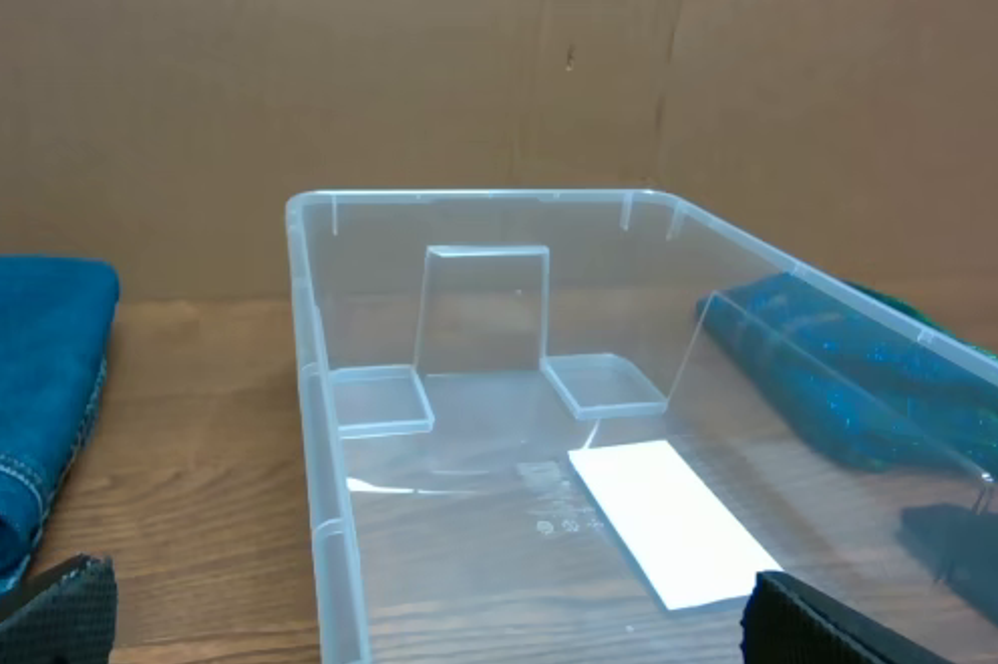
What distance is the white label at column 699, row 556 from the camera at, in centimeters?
About 34.0 centimeters.
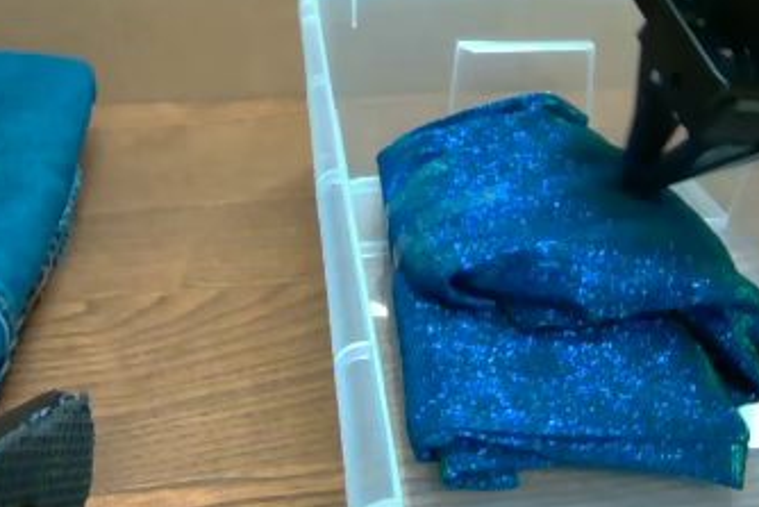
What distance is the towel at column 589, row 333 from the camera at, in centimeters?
About 29.2 centimeters.
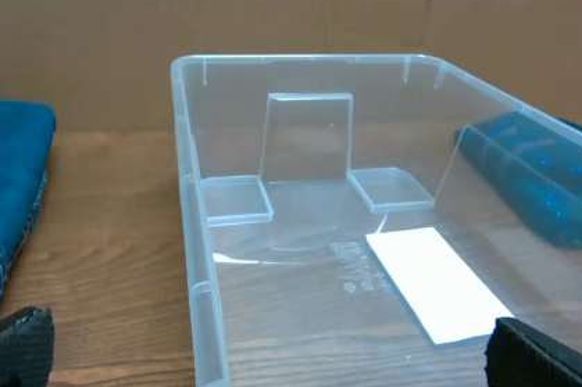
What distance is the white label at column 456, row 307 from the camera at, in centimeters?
About 34.0 centimeters.
